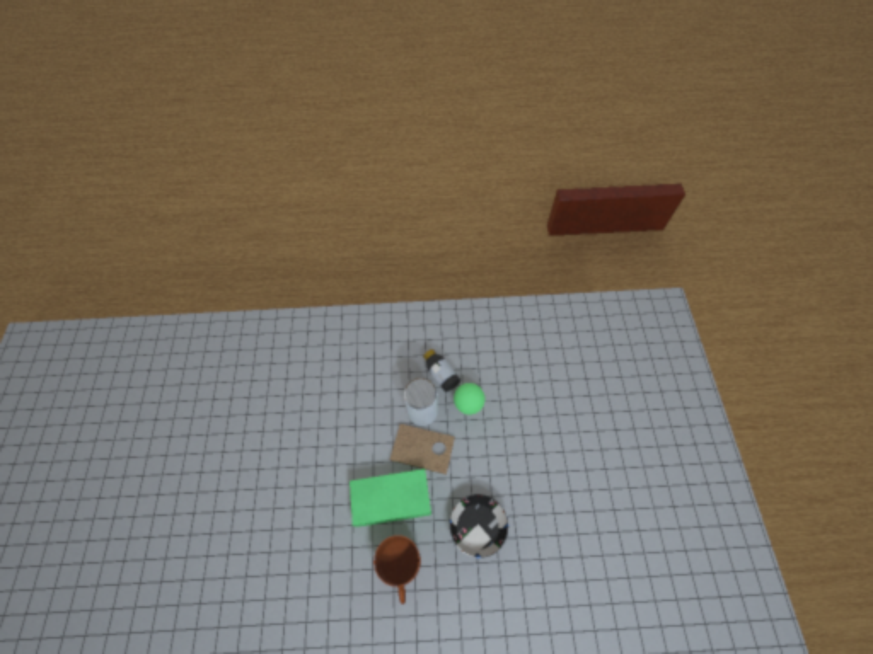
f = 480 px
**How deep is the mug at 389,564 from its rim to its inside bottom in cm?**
7.4 cm

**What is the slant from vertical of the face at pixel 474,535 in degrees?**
90°

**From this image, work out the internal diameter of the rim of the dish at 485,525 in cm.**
11.0 cm

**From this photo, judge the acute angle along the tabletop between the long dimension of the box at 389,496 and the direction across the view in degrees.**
9°

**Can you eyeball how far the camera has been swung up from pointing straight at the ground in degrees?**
28°

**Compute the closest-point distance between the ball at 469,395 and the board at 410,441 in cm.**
5.3 cm

